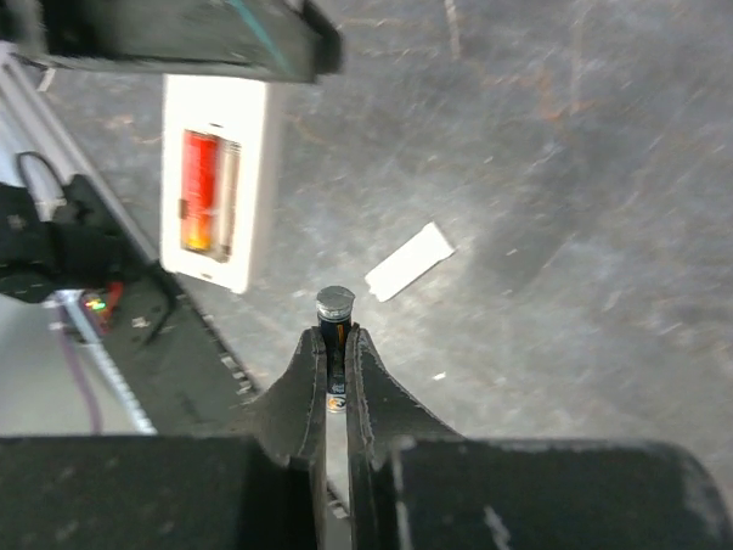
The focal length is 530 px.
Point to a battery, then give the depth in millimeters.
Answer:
(333, 308), 133 millimeters

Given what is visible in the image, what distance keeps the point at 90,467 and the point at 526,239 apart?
13.05 inches

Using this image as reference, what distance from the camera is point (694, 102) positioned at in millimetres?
301

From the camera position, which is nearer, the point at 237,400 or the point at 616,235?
the point at 616,235

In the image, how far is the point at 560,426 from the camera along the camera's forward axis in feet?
1.073

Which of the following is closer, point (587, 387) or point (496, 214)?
point (587, 387)

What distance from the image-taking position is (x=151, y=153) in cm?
49.5

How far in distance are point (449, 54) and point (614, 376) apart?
236 millimetres

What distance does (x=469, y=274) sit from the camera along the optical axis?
35.5 cm

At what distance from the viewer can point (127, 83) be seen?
0.515 metres

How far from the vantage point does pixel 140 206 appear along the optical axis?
1.645 feet

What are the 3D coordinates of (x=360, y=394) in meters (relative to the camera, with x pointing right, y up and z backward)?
(-0.001, -0.022, -0.095)

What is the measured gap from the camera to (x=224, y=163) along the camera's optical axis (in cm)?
17.5

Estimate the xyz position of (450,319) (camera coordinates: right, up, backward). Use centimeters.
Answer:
(5.7, -3.0, -36.0)

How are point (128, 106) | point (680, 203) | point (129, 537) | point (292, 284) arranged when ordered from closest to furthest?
point (129, 537) < point (680, 203) < point (292, 284) < point (128, 106)

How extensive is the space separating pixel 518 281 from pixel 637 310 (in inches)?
2.73

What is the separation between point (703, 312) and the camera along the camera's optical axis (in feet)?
0.973

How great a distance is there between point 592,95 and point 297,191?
219 mm
